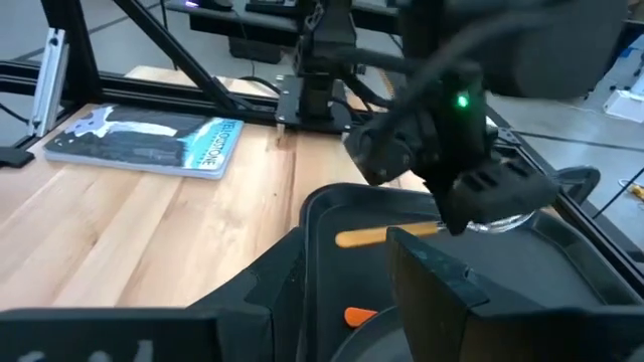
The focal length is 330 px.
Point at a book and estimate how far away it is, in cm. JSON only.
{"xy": [124, 137], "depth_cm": 44.0}
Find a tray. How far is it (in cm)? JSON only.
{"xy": [539, 259], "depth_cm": 38.9}
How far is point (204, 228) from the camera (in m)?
0.34
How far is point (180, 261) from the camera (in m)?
0.31
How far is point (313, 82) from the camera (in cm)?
50.5
